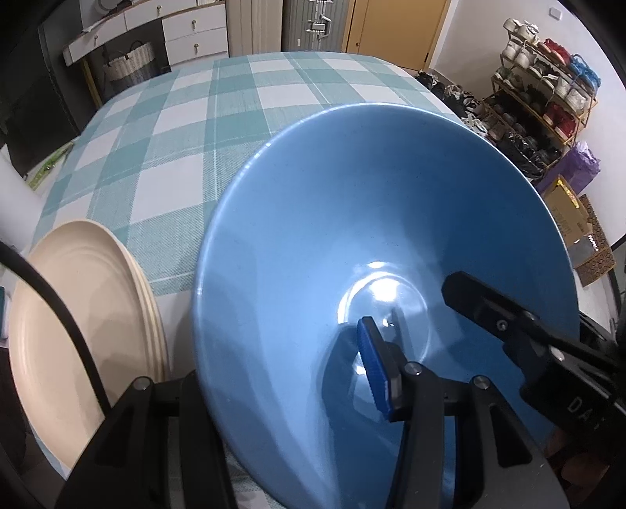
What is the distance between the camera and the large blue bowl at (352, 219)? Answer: About 0.132 metres.
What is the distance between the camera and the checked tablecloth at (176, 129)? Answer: About 0.235 metres.
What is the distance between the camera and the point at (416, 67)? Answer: About 1.572 metres.
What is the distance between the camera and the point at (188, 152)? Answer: About 0.216 metres.
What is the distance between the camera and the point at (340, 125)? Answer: About 0.094 metres.
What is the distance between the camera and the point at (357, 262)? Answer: About 0.143 metres.
